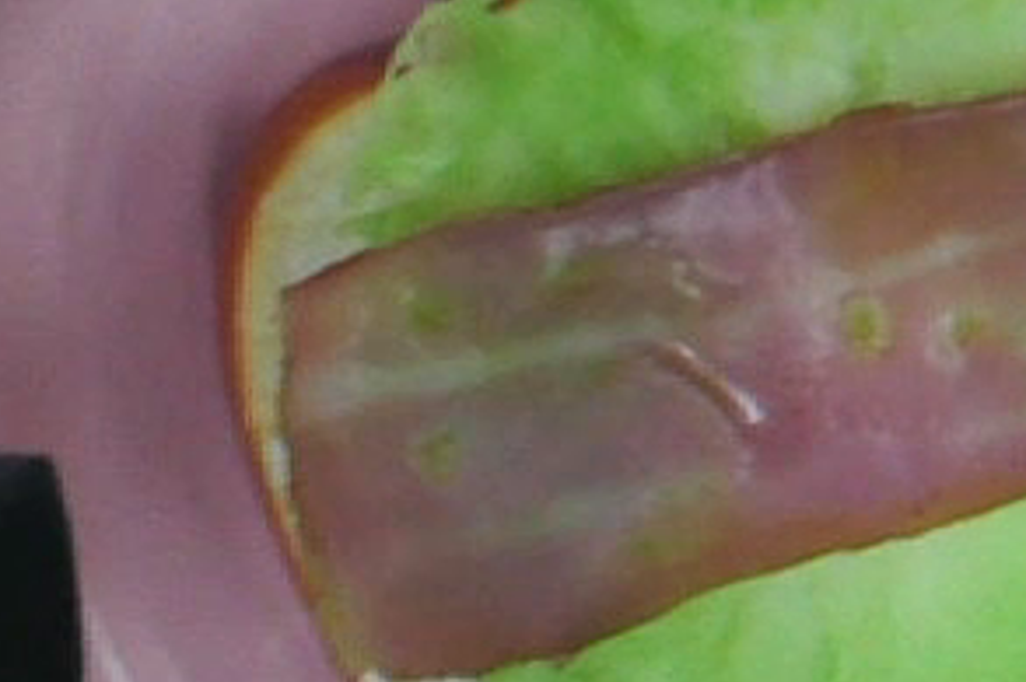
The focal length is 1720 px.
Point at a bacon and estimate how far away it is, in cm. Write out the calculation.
Location: (877, 330)
Opposite edges: (818, 132), (927, 526)
Span in pixels = √((927 - 818)² + (526 - 132)²) = 409 px
Actual span ≈ 4.0 cm
Depth = focal length · actual span / span in pixels = 1720 · 4.0 / 409 = 16.8 cm
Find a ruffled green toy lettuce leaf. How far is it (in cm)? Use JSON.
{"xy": [674, 1], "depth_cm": 17.7}
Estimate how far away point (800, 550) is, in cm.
17.2
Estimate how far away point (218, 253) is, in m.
0.191
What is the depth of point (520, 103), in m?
0.173
